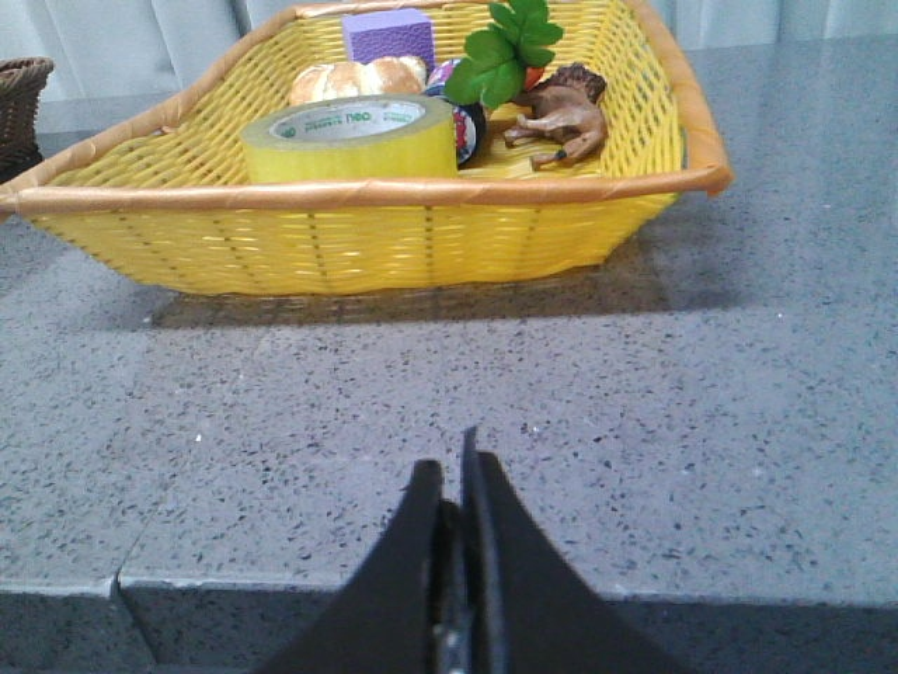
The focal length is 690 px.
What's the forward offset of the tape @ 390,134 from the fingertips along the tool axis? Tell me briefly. About 24.7 cm, forward only.
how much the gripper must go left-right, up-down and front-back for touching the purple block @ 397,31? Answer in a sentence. 4.0 cm left, 9.0 cm up and 43.7 cm forward to get there.
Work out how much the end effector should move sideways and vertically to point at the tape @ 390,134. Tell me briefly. Correction is 3.1 cm left and 3.8 cm up.
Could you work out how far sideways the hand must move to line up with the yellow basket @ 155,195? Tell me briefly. From here, 11.7 cm left.
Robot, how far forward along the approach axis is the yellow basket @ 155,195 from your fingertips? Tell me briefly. About 17.3 cm, forward only.
